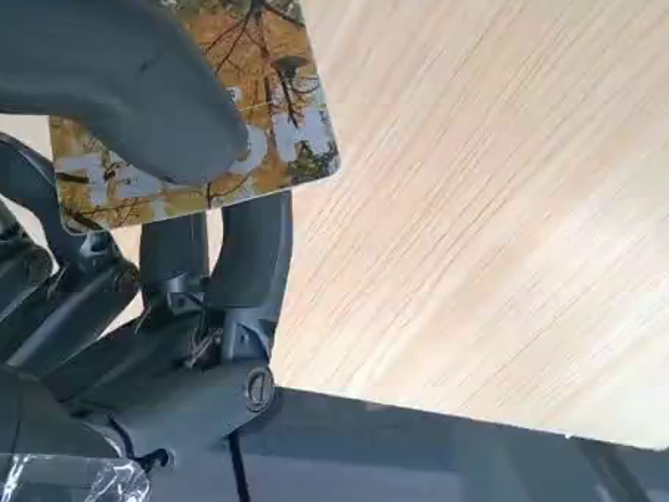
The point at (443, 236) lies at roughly 11.6 inches from the camera.
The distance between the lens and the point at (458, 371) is 14.5 inches.
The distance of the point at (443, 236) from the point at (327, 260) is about 2.1 inches.
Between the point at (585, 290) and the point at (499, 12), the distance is 6.8 inches.
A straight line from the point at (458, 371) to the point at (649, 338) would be 4.6 inches long.
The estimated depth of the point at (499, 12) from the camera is 9.0 inches.
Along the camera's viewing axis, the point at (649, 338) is 15.7 inches out.
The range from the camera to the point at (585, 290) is 13.8 inches.
